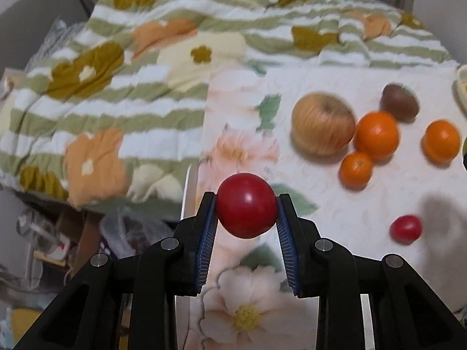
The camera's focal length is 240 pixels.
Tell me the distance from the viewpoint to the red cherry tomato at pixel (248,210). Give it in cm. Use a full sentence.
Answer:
From the viewpoint of this photo, the red cherry tomato at pixel (248,210) is 10.2 cm away.
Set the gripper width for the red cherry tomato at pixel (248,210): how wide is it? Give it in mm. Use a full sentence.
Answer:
A gripper closing on the red cherry tomato at pixel (248,210) needs an opening of about 29 mm.
